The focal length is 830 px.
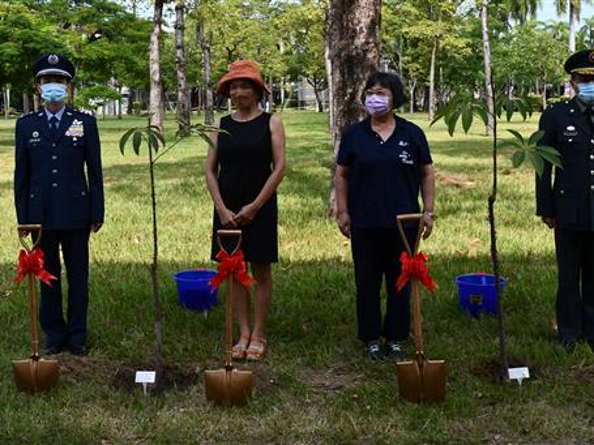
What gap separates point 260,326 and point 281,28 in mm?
47722

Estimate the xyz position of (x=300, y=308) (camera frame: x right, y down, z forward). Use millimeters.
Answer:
(30, 641, 6175)

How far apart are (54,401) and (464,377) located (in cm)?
225

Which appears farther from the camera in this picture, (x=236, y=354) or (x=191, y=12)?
(x=191, y=12)

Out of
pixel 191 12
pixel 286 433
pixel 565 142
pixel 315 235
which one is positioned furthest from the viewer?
pixel 191 12

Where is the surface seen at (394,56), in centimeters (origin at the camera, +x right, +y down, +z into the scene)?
(658, -1115, 5560)

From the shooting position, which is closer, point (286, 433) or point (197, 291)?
point (286, 433)

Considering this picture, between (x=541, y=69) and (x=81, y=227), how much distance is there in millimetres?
58082

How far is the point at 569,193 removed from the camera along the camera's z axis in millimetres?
4770

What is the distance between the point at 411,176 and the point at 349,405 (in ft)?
4.56

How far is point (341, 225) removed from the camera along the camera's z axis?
5.01 metres

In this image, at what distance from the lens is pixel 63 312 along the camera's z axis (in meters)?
5.71

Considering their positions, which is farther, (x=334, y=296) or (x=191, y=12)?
(x=191, y=12)

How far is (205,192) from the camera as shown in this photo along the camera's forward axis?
12.9 m

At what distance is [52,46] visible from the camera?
25.8 m

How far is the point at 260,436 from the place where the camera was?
13.0 ft

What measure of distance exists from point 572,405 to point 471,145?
772 inches

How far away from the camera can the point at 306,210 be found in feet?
35.1

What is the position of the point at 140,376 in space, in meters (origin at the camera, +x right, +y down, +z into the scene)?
(-0.85, 0.84, 4.55)

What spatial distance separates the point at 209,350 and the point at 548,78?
2533 inches

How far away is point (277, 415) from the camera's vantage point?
13.8 ft

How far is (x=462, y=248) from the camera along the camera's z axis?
821 cm

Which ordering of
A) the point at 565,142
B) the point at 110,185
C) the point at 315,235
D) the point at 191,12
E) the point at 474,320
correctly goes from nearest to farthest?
the point at 565,142 → the point at 474,320 → the point at 315,235 → the point at 110,185 → the point at 191,12
